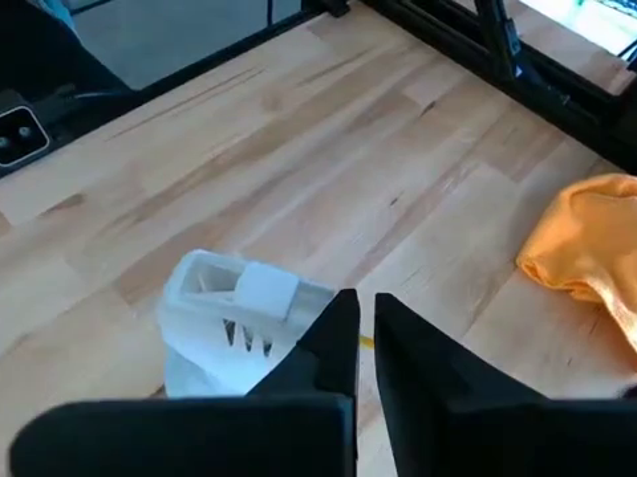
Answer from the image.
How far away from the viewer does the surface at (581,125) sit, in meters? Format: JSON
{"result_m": 0.447}
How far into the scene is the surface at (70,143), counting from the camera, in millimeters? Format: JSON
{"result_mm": 389}
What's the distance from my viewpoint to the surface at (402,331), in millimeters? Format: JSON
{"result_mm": 80}
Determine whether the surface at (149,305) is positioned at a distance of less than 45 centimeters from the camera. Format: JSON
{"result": true}
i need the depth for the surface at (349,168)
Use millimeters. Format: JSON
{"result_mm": 408}
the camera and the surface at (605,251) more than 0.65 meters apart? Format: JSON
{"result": false}
